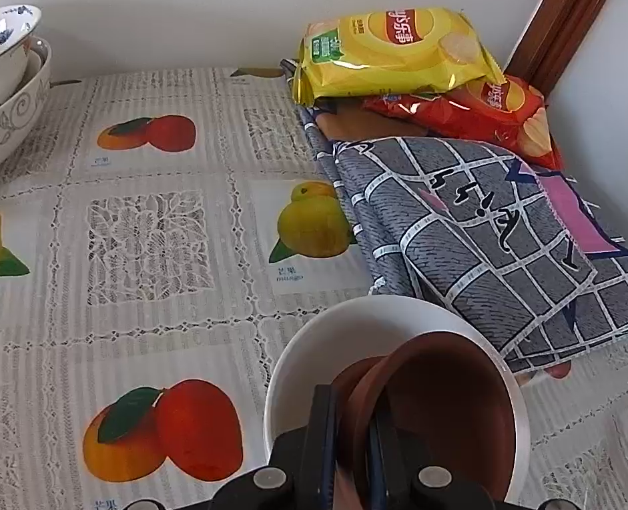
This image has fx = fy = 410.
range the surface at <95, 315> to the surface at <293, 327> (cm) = 12
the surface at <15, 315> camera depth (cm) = 20
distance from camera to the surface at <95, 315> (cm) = 21
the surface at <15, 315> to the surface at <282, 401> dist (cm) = 18
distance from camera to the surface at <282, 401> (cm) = 15
